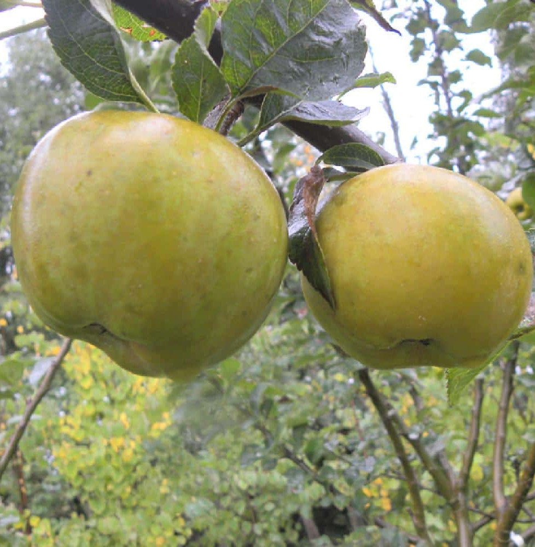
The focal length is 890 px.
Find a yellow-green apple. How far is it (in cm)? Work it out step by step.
Position in the image: (421, 268)
Opposite edges: (318, 234), (526, 304)
Apparent size = sqrt((526 - 318)^2 + (304 - 234)^2) = 219 px
Actual size ≈ 7.2 cm
Depth = focal length * actual size / apparent size = 890 * 7.2 / 219 = 29.3 cm
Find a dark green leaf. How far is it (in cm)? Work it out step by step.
Position in the image: (307, 234)
Opposite edges: (303, 177), (332, 307)
Apparent size = sqrt((332 - 303)^2 + (307 - 177)^2) = 133 px
Actual size ≈ 4.5 cm
Depth = focal length * actual size / apparent size = 890 * 4.5 / 133 = 30.1 cm
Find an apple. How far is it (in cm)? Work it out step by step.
Position in the image: (147, 239)
Opposite edges: (27, 161), (265, 316)
Apparent size = sqrt((265 - 27)^2 + (316 - 161)^2) = 284 px
Actual size ≈ 8.5 cm
Depth = focal length * actual size / apparent size = 890 * 8.5 / 284 = 26.6 cm
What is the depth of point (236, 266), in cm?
26.9
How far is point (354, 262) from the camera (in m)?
0.291
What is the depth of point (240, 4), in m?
0.279
